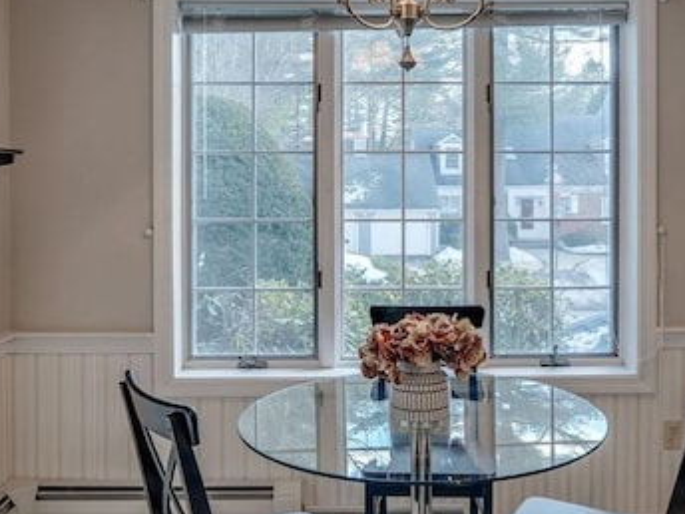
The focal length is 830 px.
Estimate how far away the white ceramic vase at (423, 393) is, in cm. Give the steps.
Endpoints: (429, 363), (429, 432)
Physical size ≈ 19.1 cm
Apparent size = 432 − 363 = 69 px
Depth = focal length × physical size ÷ apparent size = 830 × 19.1 ÷ 69 = 229.8 cm
